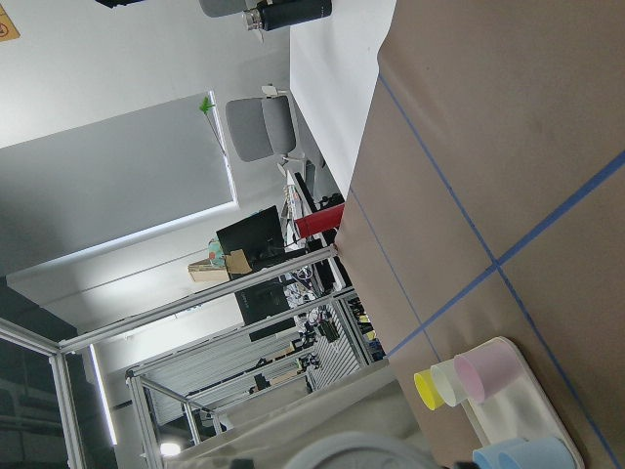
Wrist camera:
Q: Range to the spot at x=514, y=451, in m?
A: Relative to the camera, the spot at x=514, y=451 sits at a depth of 0.680 m.
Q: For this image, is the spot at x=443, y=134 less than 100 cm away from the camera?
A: yes
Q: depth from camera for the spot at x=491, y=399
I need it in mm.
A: The spot at x=491, y=399 is at a depth of 830 mm.
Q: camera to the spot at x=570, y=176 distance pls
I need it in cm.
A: The spot at x=570, y=176 has a depth from the camera of 48.3 cm.
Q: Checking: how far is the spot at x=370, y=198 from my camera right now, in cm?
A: The spot at x=370, y=198 appears at a camera distance of 107.4 cm.
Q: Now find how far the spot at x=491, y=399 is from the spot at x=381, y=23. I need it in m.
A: The distance separating the spot at x=381, y=23 and the spot at x=491, y=399 is roughly 0.783 m.
